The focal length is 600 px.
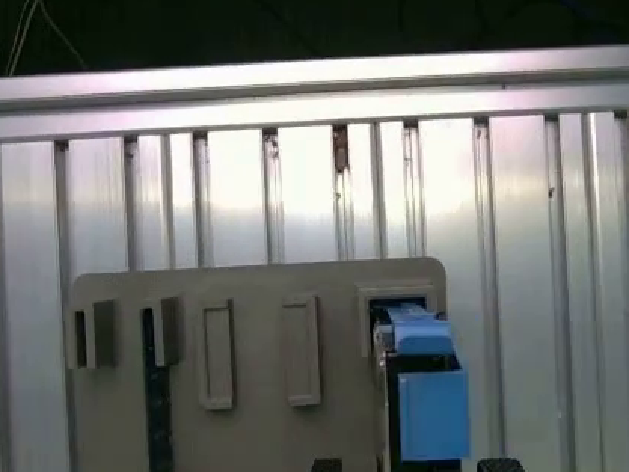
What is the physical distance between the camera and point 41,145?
0.355 metres

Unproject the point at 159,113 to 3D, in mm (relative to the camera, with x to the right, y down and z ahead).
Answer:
(-87, -69, 349)

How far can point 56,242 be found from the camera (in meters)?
0.351

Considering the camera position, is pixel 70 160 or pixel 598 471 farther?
pixel 70 160

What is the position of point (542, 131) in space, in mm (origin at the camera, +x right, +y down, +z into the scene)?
(127, -58, 325)

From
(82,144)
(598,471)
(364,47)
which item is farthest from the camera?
(364,47)

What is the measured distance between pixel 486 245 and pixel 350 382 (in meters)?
0.107

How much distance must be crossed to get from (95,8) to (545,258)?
1.130 meters

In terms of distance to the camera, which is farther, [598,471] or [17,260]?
[17,260]

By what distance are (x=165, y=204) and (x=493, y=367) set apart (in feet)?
0.675

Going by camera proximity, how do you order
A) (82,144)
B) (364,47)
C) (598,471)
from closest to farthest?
(598,471) → (82,144) → (364,47)

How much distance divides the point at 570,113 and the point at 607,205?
5.5 cm

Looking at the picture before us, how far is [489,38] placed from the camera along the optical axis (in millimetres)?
1117

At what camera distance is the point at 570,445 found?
1.042ft

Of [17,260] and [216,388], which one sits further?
[17,260]

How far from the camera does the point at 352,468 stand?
320 mm

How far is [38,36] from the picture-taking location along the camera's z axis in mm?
1216

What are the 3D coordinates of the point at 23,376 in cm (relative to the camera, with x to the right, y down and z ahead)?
(-16.3, 7.9, 35.0)

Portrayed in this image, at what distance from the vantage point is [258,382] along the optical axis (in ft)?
1.071

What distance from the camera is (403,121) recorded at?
0.335 metres

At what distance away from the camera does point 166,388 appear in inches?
12.91

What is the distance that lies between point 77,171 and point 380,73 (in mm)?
179

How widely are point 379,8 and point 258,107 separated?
88.7cm
